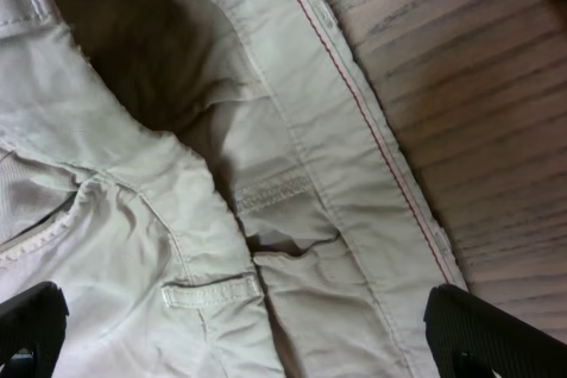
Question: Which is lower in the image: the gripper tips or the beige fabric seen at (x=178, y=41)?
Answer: the gripper tips

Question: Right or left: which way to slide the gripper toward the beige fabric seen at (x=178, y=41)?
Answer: left

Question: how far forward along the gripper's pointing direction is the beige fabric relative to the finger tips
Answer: 11.4cm

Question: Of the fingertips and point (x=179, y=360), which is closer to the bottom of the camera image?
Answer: point (x=179, y=360)

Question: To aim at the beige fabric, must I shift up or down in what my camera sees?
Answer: up

